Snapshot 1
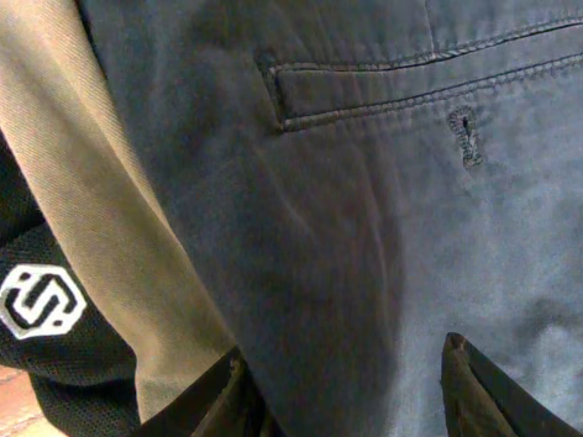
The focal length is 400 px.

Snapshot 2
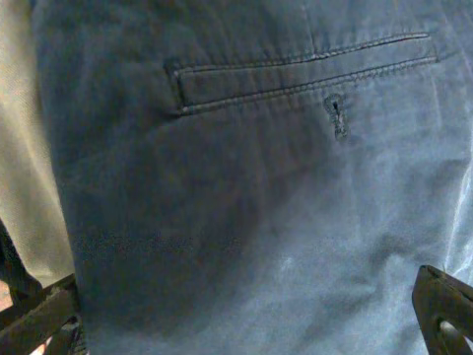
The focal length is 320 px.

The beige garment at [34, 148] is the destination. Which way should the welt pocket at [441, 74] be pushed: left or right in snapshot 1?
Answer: Left.
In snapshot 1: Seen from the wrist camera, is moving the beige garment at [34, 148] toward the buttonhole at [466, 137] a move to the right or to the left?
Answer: Right.
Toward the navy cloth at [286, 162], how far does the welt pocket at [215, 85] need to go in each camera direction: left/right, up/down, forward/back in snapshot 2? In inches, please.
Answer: Right 1.1 inches, down 1.1 inches and forward 0.6 inches.
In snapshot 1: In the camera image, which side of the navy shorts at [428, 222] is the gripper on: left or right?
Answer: Left.
